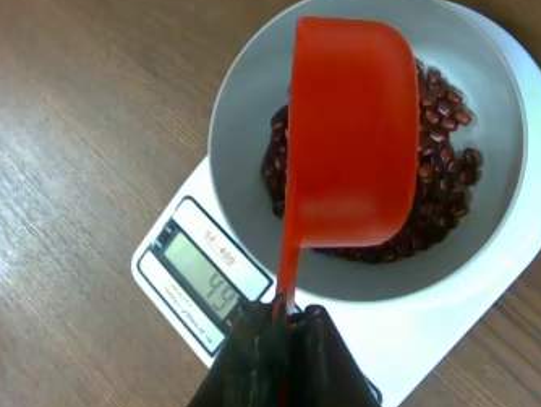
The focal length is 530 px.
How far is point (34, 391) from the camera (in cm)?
32.6
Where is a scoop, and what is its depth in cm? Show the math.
Location: (353, 111)
Edges: (286, 162), (416, 171)
Span in pixels = sqrt((416 - 286)^2 + (171 - 162)^2) = 130 px
Real span ≈ 2.5 cm
Distance = focal length * real span / span in pixels = 530 * 2.5 / 130 = 10.2 cm
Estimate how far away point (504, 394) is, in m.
0.24
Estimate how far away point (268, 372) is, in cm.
7.2
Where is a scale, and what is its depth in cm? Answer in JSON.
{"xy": [195, 268], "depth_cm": 28.3}
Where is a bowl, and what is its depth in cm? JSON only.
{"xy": [436, 276], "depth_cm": 18.3}
